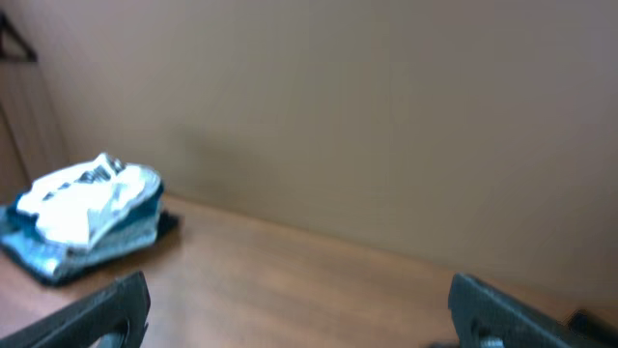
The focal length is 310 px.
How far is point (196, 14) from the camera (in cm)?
59.9
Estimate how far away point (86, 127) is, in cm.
86.7
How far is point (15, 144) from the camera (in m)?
0.840
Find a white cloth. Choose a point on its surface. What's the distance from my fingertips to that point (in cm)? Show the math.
Where the fingertips would meet: pixel (305, 288), depth ≈ 9.5 cm
White cloth: pixel (82, 198), depth ≈ 53.5 cm
Ahead = object depth - fingertip depth = 53.5 - 9.5 = 44.0 cm
Right of the fingertips ≈ -38.5 cm
Down from the fingertips ≈ 1.0 cm
Distance = √(ahead² + right² + down²) = √(44.0² + (-38.5)² + 1.0²) = 58.5 cm
